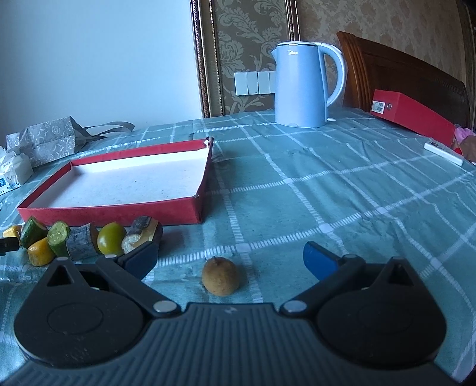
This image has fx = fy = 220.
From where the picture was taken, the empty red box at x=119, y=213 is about 8.8 inches away.
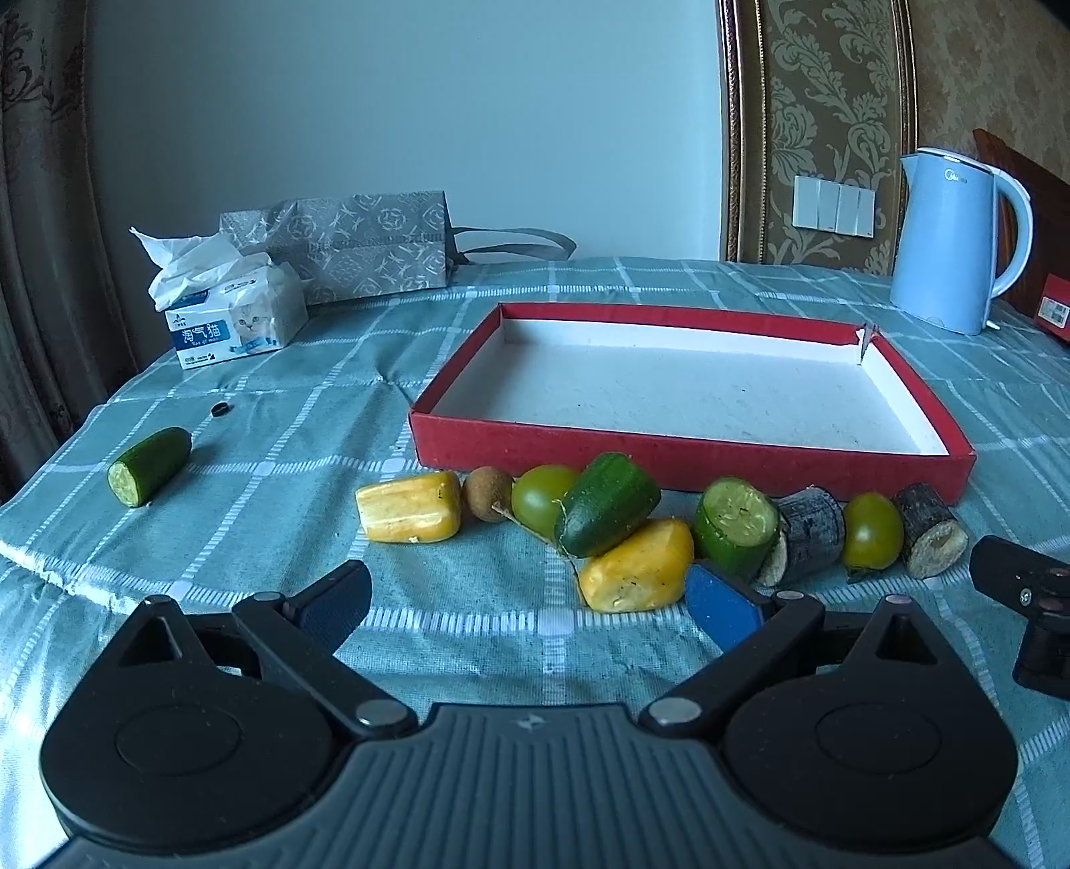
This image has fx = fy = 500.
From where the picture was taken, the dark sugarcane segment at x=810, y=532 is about 6.8 inches away.
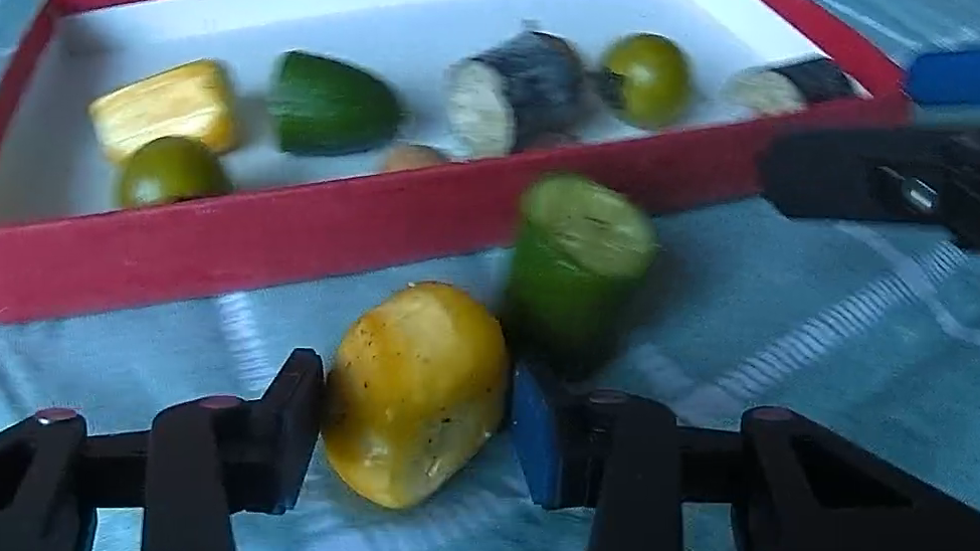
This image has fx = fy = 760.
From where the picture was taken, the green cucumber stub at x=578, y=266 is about 6.0 inches away.
